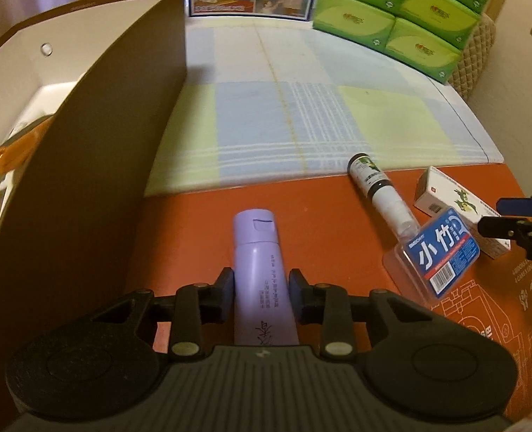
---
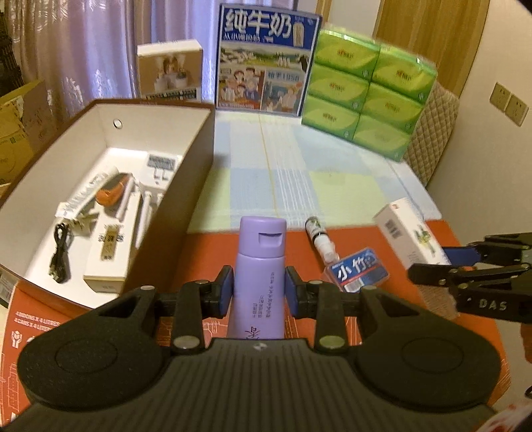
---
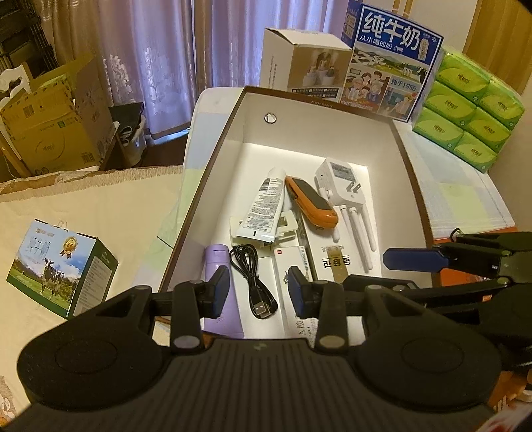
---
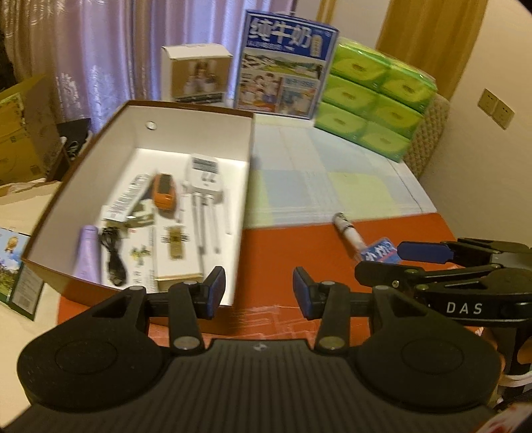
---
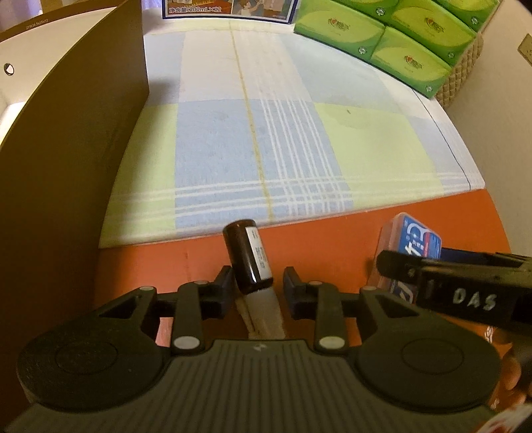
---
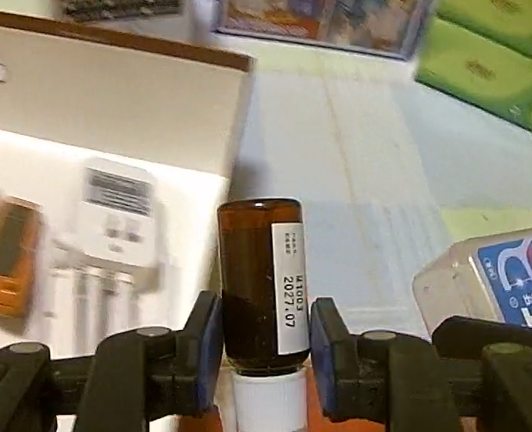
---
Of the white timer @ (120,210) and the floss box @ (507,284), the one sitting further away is the white timer.
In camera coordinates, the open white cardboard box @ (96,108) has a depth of 425 mm.
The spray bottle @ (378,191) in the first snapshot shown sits 182 mm from the camera.
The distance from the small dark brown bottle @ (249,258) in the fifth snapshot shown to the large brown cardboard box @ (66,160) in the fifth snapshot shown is 121 mm.
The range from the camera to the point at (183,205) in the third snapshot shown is 354 mm.
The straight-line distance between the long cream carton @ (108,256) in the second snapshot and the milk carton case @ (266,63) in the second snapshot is 507 mm.
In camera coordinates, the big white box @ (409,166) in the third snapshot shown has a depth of 285 mm.
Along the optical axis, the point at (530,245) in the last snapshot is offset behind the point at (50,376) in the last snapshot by 99 mm.
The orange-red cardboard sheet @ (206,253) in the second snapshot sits 325 mm from the camera.
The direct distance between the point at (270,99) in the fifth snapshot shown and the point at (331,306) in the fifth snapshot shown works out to 225 mm.
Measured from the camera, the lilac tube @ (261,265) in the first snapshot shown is 142 mm away.
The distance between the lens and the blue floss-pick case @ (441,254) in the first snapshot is 163 mm.
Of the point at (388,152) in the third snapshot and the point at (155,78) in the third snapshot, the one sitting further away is the point at (155,78) in the third snapshot.
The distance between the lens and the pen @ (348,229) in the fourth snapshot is 391 mm.
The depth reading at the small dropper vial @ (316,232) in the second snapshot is 332 mm.
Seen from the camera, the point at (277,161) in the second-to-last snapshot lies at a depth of 213 mm.
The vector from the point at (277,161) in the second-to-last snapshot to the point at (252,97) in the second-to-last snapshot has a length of 85 mm.
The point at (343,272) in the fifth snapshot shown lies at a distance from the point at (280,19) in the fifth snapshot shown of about 409 mm.
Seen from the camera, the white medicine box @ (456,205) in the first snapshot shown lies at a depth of 194 mm.
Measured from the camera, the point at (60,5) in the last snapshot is 443 mm away.
